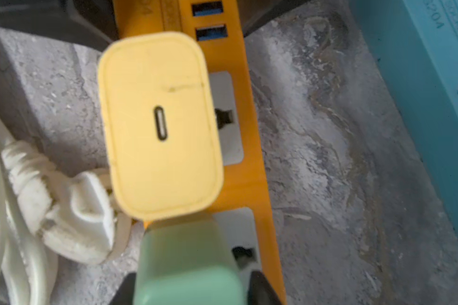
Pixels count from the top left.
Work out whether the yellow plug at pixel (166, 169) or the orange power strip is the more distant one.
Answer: My answer is the orange power strip.
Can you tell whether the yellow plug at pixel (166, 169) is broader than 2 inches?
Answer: No
